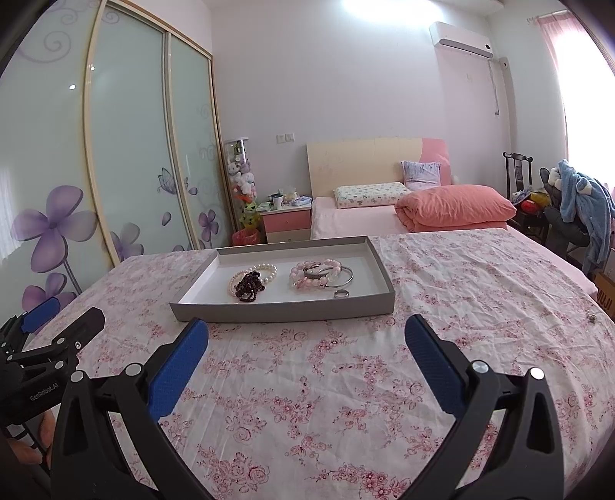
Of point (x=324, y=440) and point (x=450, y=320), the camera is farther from point (x=450, y=320).
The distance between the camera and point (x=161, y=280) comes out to 46.0 centimetres.
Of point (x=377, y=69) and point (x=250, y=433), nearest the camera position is point (x=250, y=433).
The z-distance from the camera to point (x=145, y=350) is 25.9 centimetres.
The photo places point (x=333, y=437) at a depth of 15.2 centimetres.
